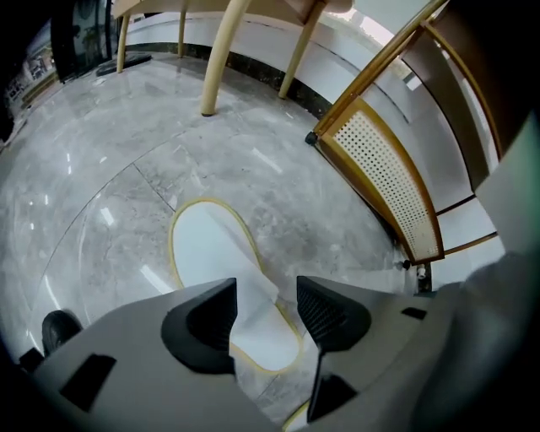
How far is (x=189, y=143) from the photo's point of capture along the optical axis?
0.647ft

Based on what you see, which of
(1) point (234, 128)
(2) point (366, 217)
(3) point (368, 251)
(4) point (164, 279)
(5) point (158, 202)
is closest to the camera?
(4) point (164, 279)

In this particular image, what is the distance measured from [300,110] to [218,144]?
48.1 centimetres

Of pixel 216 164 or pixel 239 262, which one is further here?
pixel 216 164

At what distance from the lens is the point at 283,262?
19.0 centimetres

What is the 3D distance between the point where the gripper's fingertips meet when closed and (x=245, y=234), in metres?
0.09

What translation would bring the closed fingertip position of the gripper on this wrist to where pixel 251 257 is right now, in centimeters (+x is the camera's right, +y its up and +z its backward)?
(-3.2, -0.4, -6.3)

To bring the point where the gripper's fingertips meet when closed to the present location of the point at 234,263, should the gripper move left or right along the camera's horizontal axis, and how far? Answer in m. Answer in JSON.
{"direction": "left", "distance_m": 0.053}

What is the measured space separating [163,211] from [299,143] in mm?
364

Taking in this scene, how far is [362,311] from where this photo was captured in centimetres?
3.8

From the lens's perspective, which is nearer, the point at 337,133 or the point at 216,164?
the point at 216,164

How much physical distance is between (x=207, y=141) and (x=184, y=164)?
73mm

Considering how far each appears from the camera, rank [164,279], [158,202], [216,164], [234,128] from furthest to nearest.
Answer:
1. [234,128]
2. [216,164]
3. [158,202]
4. [164,279]

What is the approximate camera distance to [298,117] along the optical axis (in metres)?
0.41

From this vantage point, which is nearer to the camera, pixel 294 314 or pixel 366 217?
pixel 294 314

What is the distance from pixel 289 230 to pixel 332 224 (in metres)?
0.12

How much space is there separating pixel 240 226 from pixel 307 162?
0.25 meters

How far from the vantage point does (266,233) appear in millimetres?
196

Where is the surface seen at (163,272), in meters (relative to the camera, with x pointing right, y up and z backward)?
(-0.128, -0.069, -0.122)

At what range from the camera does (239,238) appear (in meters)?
0.18

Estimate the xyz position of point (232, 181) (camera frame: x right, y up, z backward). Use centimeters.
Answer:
(-5.9, 5.9, -20.4)

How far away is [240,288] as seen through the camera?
0.15 m

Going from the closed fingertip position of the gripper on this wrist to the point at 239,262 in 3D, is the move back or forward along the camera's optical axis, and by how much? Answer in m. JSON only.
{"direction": "forward", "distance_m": 0.055}

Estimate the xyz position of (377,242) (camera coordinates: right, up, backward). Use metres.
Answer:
(0.350, -0.082, -0.329)

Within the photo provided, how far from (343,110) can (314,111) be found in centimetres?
33.9

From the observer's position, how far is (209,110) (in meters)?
0.23

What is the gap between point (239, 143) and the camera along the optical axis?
24.2cm
